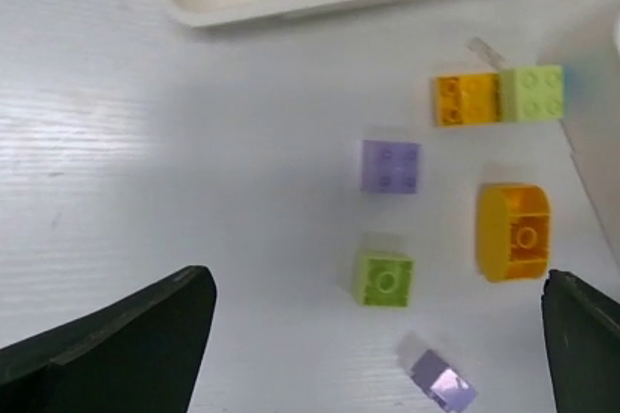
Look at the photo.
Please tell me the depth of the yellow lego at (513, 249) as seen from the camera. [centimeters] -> Approx. 37.6 centimeters
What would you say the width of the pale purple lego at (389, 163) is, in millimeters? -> Approx. 35 millimeters
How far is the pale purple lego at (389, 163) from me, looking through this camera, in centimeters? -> Approx. 35.1 centimeters
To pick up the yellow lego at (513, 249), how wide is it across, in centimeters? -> Approx. 4.7 centimeters
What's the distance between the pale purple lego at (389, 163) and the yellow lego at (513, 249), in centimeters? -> Approx. 9.9 centimeters
